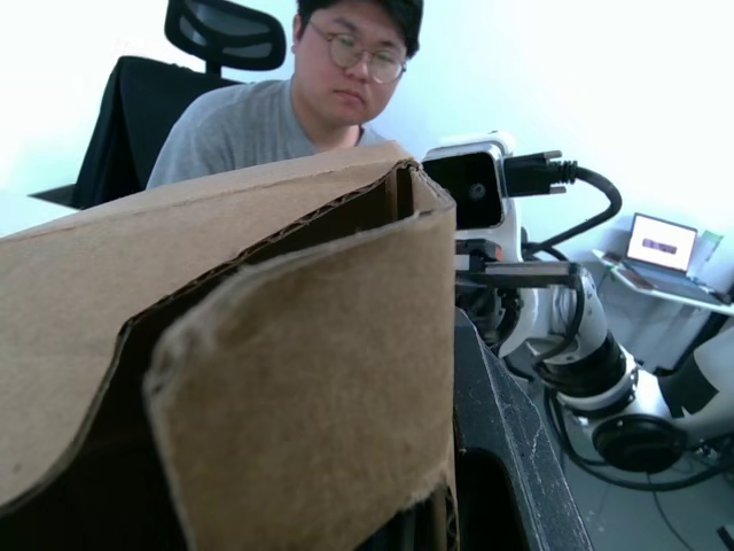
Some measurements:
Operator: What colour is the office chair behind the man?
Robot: black
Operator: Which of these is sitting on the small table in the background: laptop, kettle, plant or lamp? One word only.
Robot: Laptop
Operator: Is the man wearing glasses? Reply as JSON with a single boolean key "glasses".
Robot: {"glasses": true}
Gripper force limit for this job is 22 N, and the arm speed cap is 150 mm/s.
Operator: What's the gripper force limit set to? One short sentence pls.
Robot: The gripper force limit is 22 N.
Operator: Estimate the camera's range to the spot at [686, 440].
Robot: 35.1 cm
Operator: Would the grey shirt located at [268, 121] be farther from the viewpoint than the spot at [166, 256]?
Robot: yes
